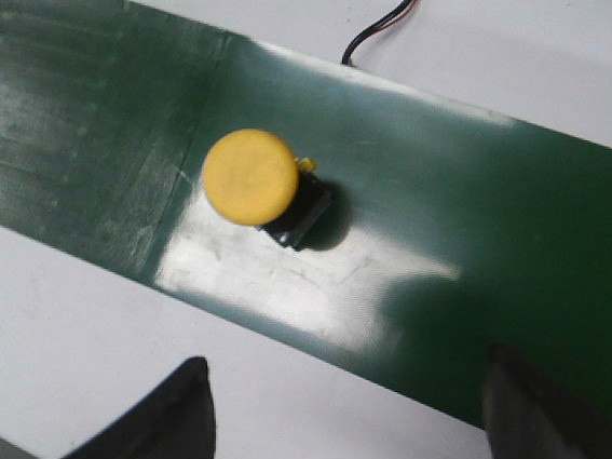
Question: To point the jaws dead-on at the yellow button at (250, 167), how much should they move horizontally and vertically in the end effector's frame?
Answer: Left by 3.6 cm / up by 3.1 cm.

Question: How far is the yellow button at (250, 167) in front of your fingers, counting only the gripper's forward direction?
Answer: 8.9 cm.

